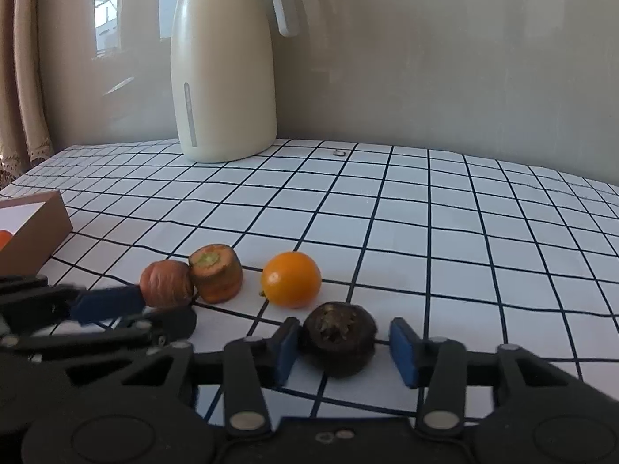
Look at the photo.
> If the only one of the dark round fruit near (339, 330) and the cream thermos jug left unmoved is the one nearest the lens, is the cream thermos jug left unmoved?
No.
> If the image is cropped to the columns between its left edge and the dark round fruit near (339, 330)'s center, is the cream thermos jug's center inside the crop?
Yes.
> If the picture were flipped upside down, would the cream thermos jug be below the dark round fruit near (339, 330)?
Yes.
> To crop this photo so the cream thermos jug is cut out but the dark round fruit near (339, 330) stays in, which side should be trimmed: left or right?
Left.
> Which wording, closer to or farther from, turns 'the dark round fruit near (339, 330) is ___ the lens than the cream thermos jug' into a correct statement?
Closer to.
